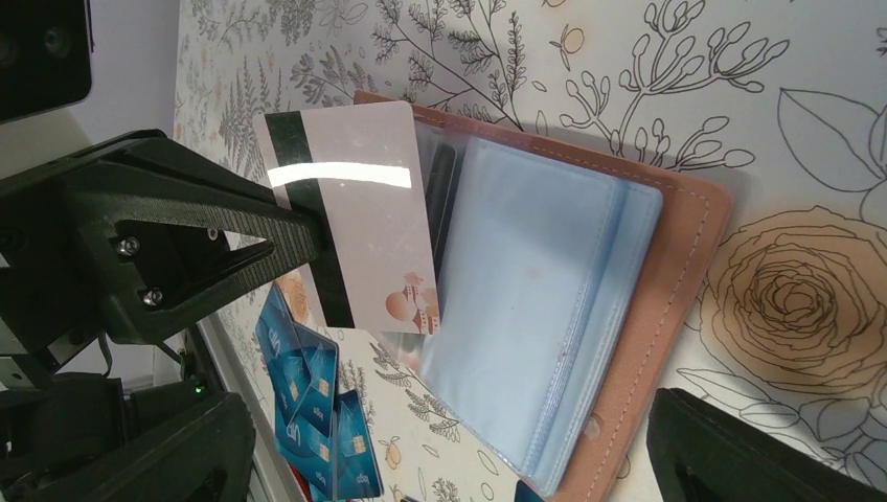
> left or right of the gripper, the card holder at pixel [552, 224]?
Right
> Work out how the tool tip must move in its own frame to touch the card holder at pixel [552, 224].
Right 2.7 centimetres; up 2.5 centimetres; forward 4.8 centimetres
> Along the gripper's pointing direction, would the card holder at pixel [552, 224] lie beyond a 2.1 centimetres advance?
Yes
